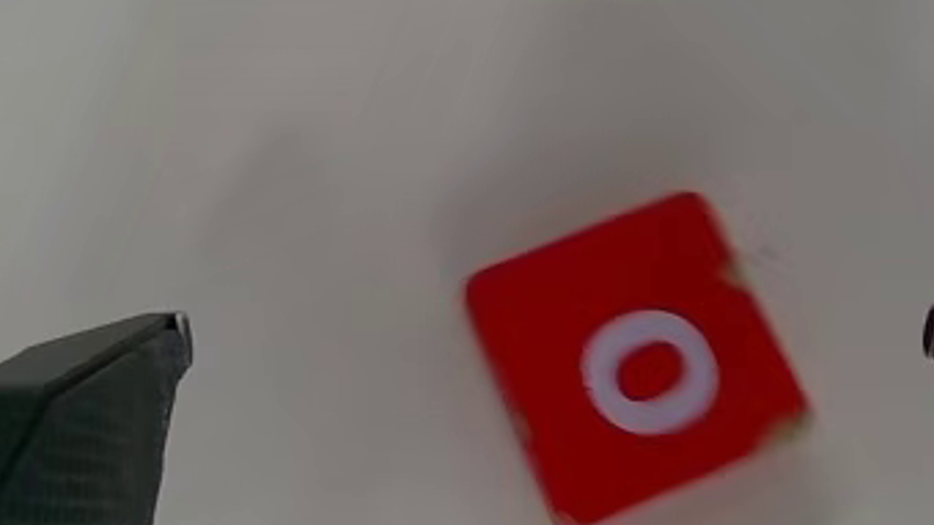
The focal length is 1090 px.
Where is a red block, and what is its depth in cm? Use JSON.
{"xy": [641, 366], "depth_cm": 12.3}
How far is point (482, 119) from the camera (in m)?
0.145
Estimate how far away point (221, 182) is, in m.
0.144
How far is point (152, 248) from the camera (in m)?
0.141
